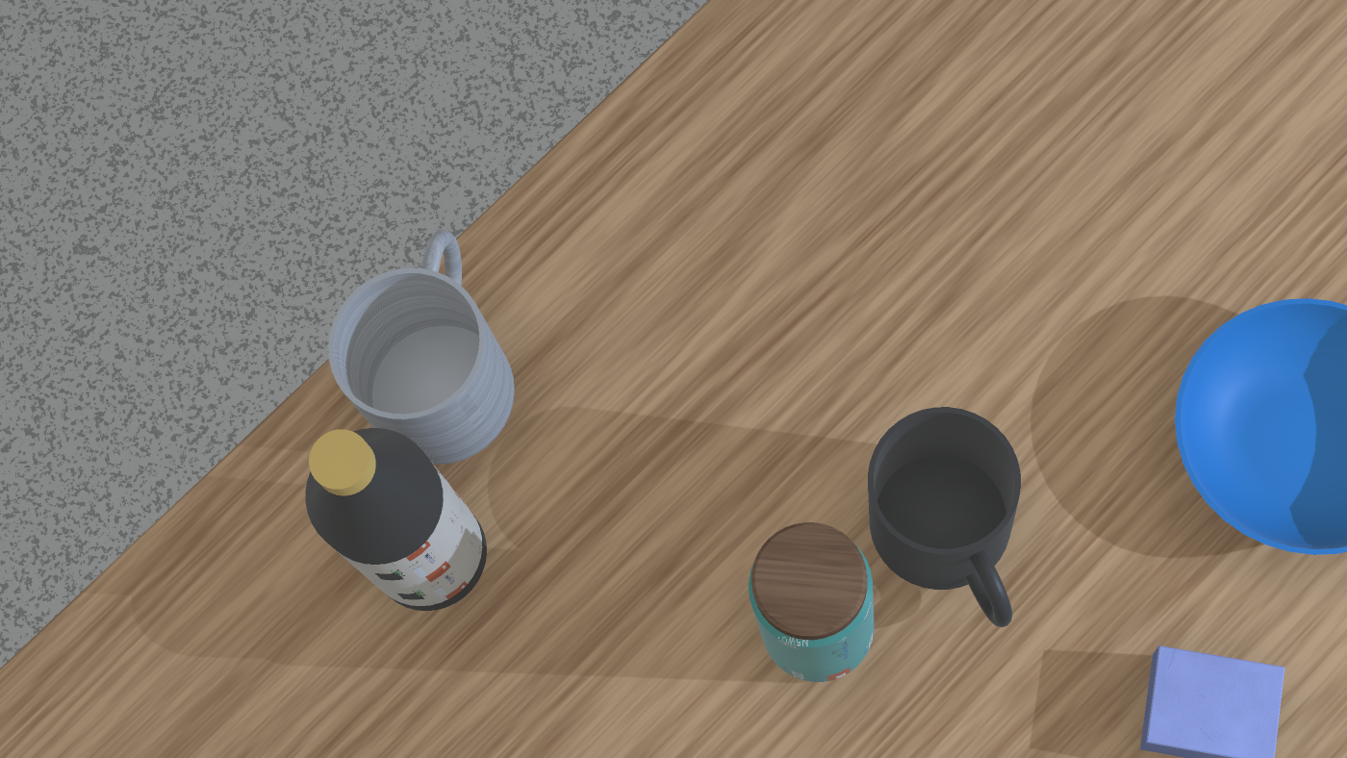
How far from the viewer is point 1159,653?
1.141 meters

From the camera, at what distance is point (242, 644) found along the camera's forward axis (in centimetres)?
122.4

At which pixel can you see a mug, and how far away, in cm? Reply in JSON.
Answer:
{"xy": [946, 503], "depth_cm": 120.4}

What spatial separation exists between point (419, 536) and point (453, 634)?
0.470 feet

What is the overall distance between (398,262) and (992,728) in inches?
40.35

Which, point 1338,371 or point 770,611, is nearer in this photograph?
point 770,611

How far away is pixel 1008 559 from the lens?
1.195 metres

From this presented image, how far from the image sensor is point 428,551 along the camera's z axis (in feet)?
3.657

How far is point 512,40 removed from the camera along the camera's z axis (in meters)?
2.102

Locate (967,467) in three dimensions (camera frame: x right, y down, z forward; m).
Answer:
(0.167, 0.050, 1.209)

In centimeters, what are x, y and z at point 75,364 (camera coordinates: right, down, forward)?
(-57.4, -1.4, 204.6)

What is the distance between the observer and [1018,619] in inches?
46.66

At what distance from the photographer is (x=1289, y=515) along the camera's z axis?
1180 millimetres

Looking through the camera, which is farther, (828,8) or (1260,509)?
(828,8)

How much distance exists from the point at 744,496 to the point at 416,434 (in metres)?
0.191

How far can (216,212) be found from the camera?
207.8 cm

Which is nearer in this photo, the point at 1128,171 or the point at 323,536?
the point at 323,536

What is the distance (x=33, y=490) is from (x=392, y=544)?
104.4 cm

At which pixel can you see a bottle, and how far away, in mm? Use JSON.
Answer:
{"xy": [394, 517], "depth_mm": 1067}
